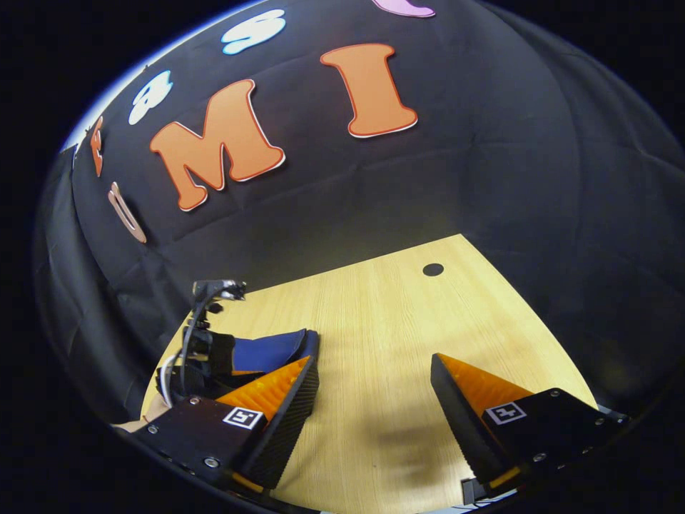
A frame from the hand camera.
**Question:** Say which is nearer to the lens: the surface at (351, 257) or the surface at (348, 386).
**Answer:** surface at (348, 386)

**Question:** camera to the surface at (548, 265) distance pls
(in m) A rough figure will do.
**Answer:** 0.49

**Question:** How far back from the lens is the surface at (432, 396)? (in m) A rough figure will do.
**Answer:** 0.26

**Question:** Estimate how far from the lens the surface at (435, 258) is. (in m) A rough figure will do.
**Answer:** 0.57

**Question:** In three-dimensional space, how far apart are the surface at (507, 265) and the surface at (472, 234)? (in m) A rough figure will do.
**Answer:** 0.17

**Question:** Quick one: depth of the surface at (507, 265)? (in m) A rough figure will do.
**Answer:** 0.58

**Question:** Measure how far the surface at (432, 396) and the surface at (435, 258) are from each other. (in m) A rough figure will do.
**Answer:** 0.41

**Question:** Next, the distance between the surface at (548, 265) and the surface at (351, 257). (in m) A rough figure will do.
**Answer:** 0.63

